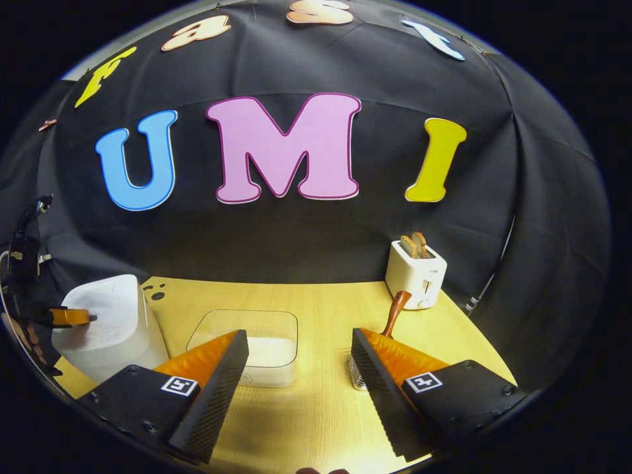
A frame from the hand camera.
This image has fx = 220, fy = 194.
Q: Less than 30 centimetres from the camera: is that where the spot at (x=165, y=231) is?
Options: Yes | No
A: No
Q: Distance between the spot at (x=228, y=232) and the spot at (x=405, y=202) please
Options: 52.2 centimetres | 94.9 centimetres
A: 52.2 centimetres
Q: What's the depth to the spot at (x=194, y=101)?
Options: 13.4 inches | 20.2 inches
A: 13.4 inches
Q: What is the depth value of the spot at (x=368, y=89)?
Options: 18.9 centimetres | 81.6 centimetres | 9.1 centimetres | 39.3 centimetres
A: 39.3 centimetres
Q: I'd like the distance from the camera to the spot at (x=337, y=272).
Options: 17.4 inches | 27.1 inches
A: 27.1 inches
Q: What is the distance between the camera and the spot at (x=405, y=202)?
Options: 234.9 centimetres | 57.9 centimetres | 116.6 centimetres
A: 57.9 centimetres
